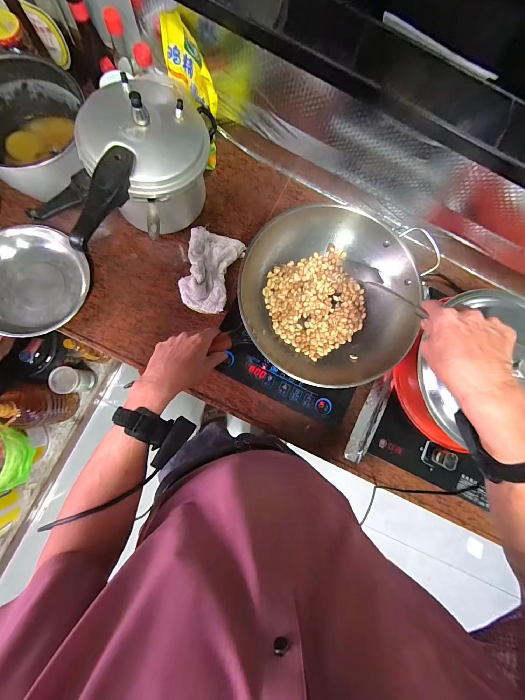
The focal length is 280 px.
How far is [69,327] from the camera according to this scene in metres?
0.59

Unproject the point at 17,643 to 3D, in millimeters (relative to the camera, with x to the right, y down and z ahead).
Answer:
(-184, 220, 210)

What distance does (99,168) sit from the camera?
0.45 metres

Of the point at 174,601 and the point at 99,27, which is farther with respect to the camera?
the point at 99,27

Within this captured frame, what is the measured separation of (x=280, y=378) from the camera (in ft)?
1.94

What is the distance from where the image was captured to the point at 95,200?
1.482 feet

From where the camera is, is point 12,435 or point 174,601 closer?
point 174,601

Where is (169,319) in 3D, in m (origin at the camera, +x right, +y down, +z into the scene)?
(-0.207, -0.069, 0.627)

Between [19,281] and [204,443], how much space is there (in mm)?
515

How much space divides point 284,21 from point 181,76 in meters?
0.23

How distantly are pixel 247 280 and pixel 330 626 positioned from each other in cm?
46.3

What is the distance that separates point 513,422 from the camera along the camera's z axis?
27.7cm

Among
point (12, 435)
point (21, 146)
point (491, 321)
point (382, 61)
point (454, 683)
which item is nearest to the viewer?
point (454, 683)

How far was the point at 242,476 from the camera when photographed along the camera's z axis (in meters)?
0.36

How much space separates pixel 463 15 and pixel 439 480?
76.8 centimetres

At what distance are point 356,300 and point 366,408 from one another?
24.9 centimetres

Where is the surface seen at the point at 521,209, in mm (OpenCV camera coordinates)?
(621, -337, 671)

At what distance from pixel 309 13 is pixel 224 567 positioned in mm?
882

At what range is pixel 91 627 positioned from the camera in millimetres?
211

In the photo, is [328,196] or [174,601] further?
[328,196]

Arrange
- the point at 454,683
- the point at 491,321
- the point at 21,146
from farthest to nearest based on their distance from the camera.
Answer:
the point at 21,146 → the point at 491,321 → the point at 454,683

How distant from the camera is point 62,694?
17.7cm

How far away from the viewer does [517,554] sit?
0.31 meters
